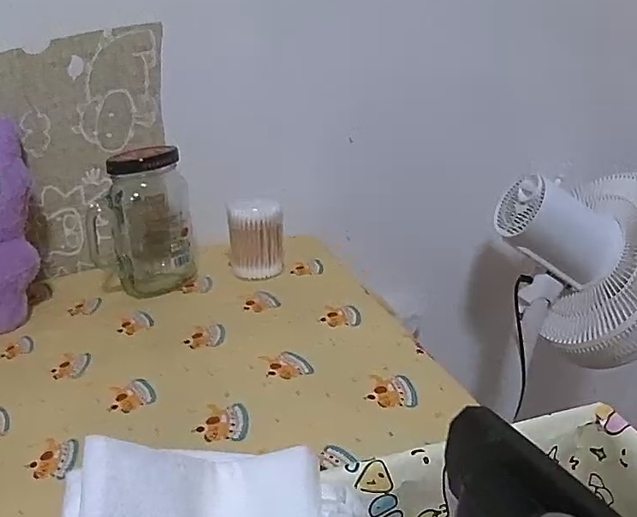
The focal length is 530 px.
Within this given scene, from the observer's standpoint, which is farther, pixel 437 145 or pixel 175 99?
pixel 437 145

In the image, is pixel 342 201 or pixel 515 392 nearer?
pixel 342 201

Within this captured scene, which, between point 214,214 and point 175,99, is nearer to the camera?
point 175,99

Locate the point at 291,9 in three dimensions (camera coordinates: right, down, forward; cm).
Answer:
(-3.7, -30.1, 58.1)

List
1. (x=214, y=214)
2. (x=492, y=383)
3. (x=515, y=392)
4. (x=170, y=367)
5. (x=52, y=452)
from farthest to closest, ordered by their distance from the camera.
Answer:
(x=492, y=383) > (x=515, y=392) > (x=214, y=214) > (x=170, y=367) > (x=52, y=452)

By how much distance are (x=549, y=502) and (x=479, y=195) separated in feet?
2.410

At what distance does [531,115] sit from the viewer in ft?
2.418

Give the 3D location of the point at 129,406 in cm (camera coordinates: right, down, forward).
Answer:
(-13.5, 9.7, 34.7)

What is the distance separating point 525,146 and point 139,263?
0.571 metres

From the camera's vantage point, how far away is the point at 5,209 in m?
0.462

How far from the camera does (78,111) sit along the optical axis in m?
0.539

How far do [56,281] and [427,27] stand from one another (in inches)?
21.52

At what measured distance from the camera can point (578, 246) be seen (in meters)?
0.605

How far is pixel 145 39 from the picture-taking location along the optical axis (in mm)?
539

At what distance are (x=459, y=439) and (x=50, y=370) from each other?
0.396 metres

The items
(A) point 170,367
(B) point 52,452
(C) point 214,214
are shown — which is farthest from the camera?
(C) point 214,214

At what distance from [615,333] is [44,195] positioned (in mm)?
694

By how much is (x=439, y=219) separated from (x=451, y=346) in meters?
0.228

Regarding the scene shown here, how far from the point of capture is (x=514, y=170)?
2.501ft

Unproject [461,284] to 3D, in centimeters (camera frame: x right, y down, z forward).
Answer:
(22.3, 3.7, 81.0)

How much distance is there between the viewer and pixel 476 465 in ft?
0.272

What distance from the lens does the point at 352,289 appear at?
510mm

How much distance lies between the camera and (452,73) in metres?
0.676
